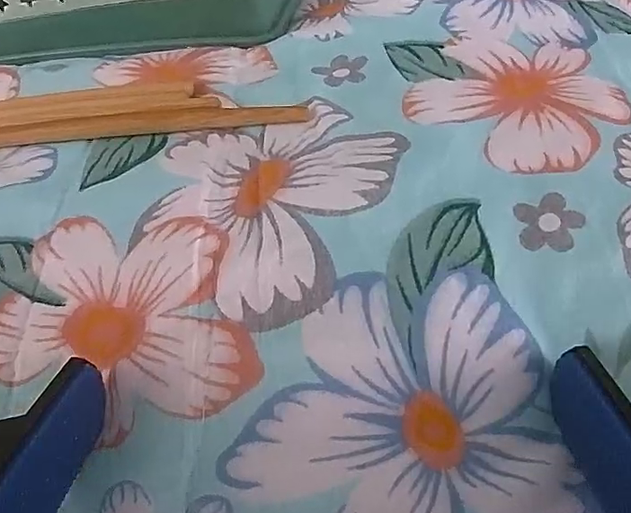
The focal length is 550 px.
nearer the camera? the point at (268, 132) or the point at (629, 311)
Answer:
the point at (629, 311)
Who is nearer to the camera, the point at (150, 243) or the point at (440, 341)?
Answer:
the point at (440, 341)
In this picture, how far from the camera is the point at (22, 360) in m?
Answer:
0.117 metres
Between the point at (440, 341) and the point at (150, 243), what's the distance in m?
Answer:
0.075 metres
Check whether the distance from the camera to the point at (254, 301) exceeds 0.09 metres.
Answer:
yes
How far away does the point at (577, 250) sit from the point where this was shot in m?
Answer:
0.119 metres
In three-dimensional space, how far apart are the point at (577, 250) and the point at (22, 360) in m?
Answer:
0.134 metres
